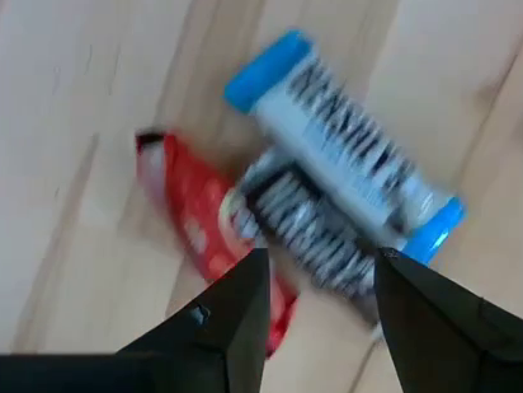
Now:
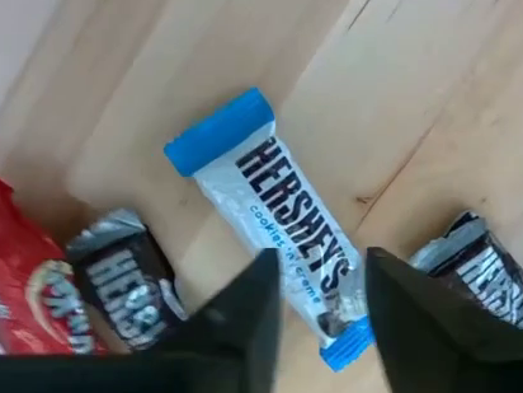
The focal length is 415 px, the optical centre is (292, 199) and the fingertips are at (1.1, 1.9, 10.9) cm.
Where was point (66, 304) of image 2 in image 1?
[247, 230]
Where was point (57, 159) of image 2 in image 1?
[216, 115]
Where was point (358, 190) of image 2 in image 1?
[480, 83]
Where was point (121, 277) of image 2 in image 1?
[286, 201]
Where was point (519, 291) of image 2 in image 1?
out of view
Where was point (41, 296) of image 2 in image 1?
[228, 225]
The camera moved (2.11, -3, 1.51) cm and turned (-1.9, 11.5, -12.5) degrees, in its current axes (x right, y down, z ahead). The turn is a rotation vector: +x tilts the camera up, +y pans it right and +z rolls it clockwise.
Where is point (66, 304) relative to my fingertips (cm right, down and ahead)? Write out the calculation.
Match in image 1: (247, 230)
Lens distortion: small
With the camera's turn undone = (247, 230) rotated by (1.9, -11.5, 12.5) degrees = (156, 197)
Disparity in y = 197 - 304 = -107 px
Pixels from centre = 197 - 199 = -2 px
Depth = (focal length × move down - pixels from centre × move ahead) / disparity = (415 × (-3) - (-2) × 1.51) / (-107) = (-1245 - (-3.02)) / (-107) = -1241.98 / (-107) = 11.6 cm
Right of the camera = (x - centre x) × depth / focal length = (66 - 292) × 11.6 / 415 = -6.3 cm
Down from the camera = (y - centre y) × depth / focal length = (304 - 199) × 11.6 / 415 = 2.9 cm
From the fingertips = (right, down, depth) - fingertips = (-6.3, 2.9, 11.6) - (1.1, 1.9, 10.9) = (-7.4, 1.0, 0.7) cm
Between the fingers? no
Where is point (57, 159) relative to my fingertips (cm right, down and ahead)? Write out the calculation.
Match in image 1: (216, 115)
Lens distortion: small
With the camera's turn undone = (216, 115) rotated by (1.9, -11.5, 12.5) degrees = (149, 71)
Disparity in x = 149 - 57 = 92 px
Pixels from centre = 149 - 292 = -143 px
Depth = (focal length × move right - pixels from centre × move ahead) / disparity = (415 × 2.11 - (-143) × 1.51) / 92 = (875.65 - (-215.93)) / 92 = 1091.58 / 92 = 11.9 cm
Right of the camera = (x - centre x) × depth / focal length = (57 - 292) × 11.9 / 415 = -6.7 cm
Down from the camera = (y - centre y) × depth / focal length = (159 - 199) × 11.9 / 415 = -1.1 cm
From the fingertips = (right, down, depth) - fingertips = (-6.7, -1.1, 11.9) - (1.1, 1.9, 10.9) = (-7.8, -3.0, 1.0) cm
Between the fingers? no
